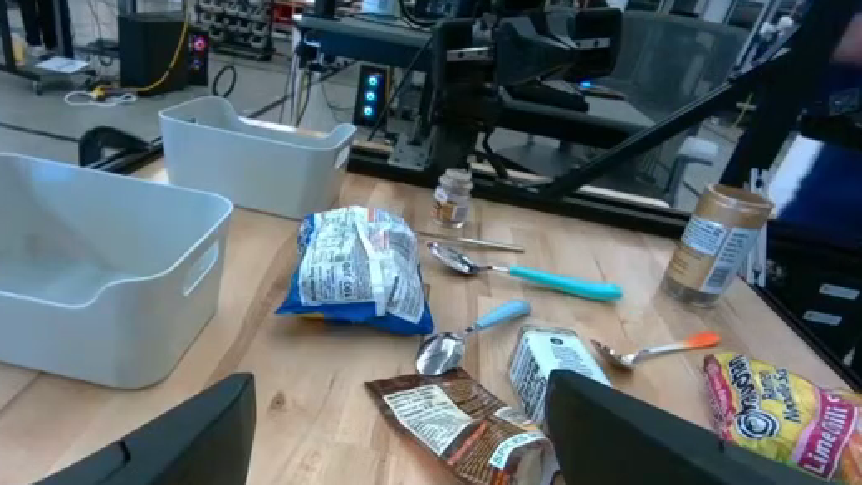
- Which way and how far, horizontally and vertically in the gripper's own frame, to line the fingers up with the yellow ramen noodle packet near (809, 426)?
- Right: 0.257m, then down: 0.122m
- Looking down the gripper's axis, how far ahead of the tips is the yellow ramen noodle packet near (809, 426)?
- 0.174m
